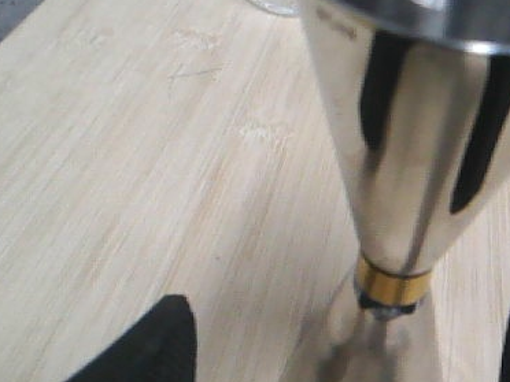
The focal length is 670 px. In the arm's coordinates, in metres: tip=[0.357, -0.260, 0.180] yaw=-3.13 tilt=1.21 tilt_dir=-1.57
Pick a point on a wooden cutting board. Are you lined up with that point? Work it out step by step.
Wooden cutting board: at (132, 154)
Going straight down, the gripper lands at: (352, 345)
Error right in the picture ≈ -0.069 m
Error up in the picture ≈ 0.100 m
Picture right, in the arm's axes = (cos(yaw), sin(yaw)) = (cos(-3.13), sin(-3.13)) = (-1.000, -0.012)
Picture up, in the arm's axes = (-sin(yaw), cos(yaw)) = (0.012, -1.000)
Move = error right × picture right + error up × picture up = -0.069 × (-1.000, -0.012) + 0.100 × (0.012, -1.000) = (0.070, -0.099) m
Target = tip + move = (0.357, -0.260) + (0.070, -0.099) = (0.427, -0.359) m
Distance to move = √(0.070² + (-0.099)²) = 0.121 m
Lined up (within 0.02 m)? 0.121 ≥ 0.02, so no
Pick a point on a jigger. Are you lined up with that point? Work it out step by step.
Jigger: at (461, 6)
Going straight down, the gripper lands at: (352, 345)
Error right in the picture ≈ 0.013 m
Error up in the picture ≈ 0.026 m
Picture right, in the arm's axes = (cos(yaw), sin(yaw)) = (cos(-3.13), sin(-3.13)) = (-1.000, -0.012)
Picture up, in the arm's axes = (-sin(yaw), cos(yaw)) = (0.012, -1.000)
Move = error right × picture right + error up × picture up = 0.013 × (-1.000, -0.012) + 0.026 × (0.012, -1.000) = (-0.013, -0.026) m
Target = tip + move = (0.357, -0.260) + (-0.013, -0.026) = (0.344, -0.286) m
Distance to move = √((-0.013)² + (-0.026)²) = 0.029 m
Lined up (within 0.02 m)? 0.029 ≥ 0.02, so no
